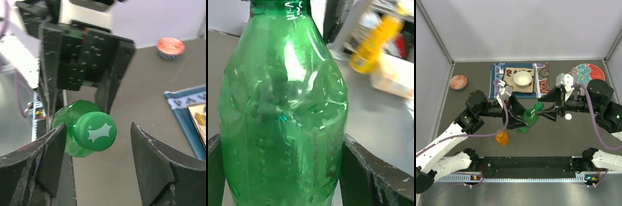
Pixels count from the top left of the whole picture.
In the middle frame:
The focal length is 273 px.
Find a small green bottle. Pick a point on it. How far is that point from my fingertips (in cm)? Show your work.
Where the fingertips would meet: pixel (282, 140), depth ≈ 14.9 cm
Small green bottle: pixel (283, 140), depth ≈ 10.9 cm
Forward = object depth - fingertip depth = 10.9 - 14.9 = -4.0 cm
Right of the fingertips ≈ 0.0 cm
Down from the fingertips ≈ -0.5 cm
Straight-line distance = √(forward² + right² + down²) = √((-4.0)² + 0.0² + (-0.5)²) = 4.0 cm
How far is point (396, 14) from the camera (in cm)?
71.9
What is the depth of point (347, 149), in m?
0.121
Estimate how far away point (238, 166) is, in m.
0.122
